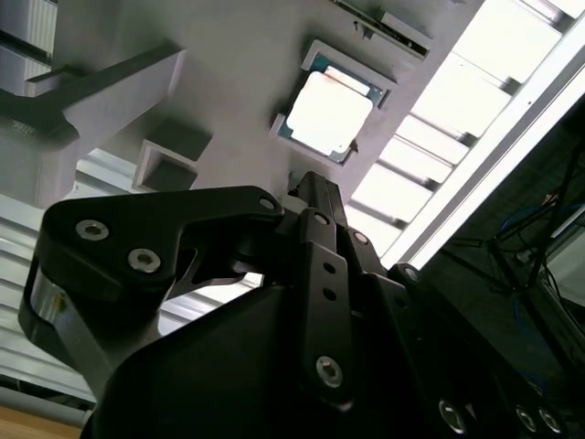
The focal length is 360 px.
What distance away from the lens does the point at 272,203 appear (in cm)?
12.3

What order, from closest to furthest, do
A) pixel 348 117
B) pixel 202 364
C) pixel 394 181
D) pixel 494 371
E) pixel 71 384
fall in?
pixel 202 364 → pixel 494 371 → pixel 348 117 → pixel 394 181 → pixel 71 384

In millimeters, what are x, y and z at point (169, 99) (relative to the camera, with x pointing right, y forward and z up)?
(-80, 237, 77)

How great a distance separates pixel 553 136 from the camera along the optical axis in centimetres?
107.7

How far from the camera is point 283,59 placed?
220 millimetres

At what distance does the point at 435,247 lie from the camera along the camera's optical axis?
0.297 m

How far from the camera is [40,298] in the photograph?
0.260 feet

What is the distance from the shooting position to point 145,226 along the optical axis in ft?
0.279

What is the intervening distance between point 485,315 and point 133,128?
5.246ft

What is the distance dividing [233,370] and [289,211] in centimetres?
7.3

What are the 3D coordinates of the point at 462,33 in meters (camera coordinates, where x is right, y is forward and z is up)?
(0.098, 0.206, 0.105)

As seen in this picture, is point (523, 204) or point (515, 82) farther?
point (523, 204)

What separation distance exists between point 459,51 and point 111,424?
24.5 centimetres

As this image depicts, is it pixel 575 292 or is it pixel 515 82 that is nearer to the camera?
pixel 515 82

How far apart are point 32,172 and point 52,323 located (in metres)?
0.056

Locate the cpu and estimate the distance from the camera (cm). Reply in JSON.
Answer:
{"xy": [329, 112], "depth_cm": 22.0}

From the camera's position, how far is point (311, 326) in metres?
0.074

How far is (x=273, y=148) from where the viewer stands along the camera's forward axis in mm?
253
